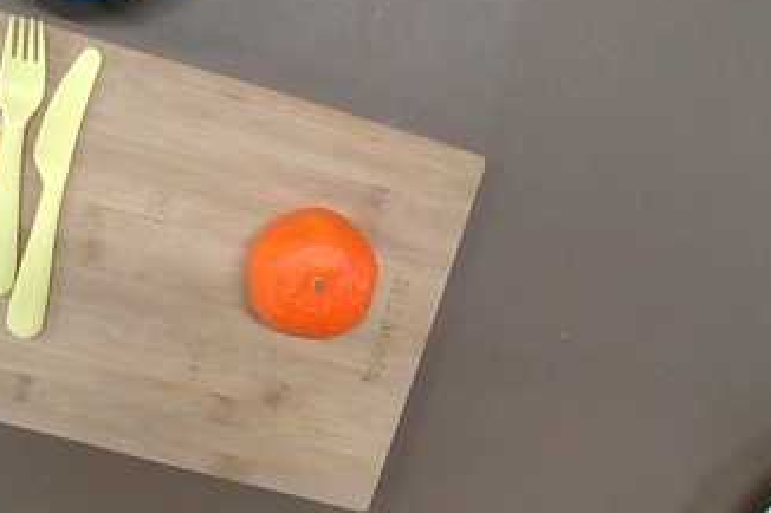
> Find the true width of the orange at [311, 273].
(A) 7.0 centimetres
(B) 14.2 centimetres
A
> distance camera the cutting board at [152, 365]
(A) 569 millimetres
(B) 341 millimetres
A
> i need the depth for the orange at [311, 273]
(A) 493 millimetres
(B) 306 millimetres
A
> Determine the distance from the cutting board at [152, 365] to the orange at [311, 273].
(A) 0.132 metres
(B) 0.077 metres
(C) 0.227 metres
A
